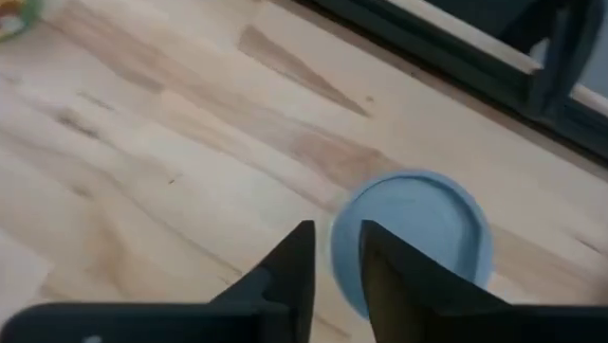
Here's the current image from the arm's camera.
Is the gap between the camera and the point at x=324, y=91 smaller than 15 cm? Return a boolean. false
Which is closer to where the photo was taken from, the point at x=300, y=338 or the point at x=544, y=69? Reply in plain English. The closer one is the point at x=300, y=338.
How far away does the point at x=393, y=43 sit from the point where this was shot? Reply in plain English. Roughly 22.4 cm from the viewpoint.
Camera distance of the point at x=228, y=259? Reply in plain English. Its depth is about 21.3 cm.
How far off is the point at x=192, y=241 from whoever took this picture? Reply in plain English. Maybe 21.5 cm.
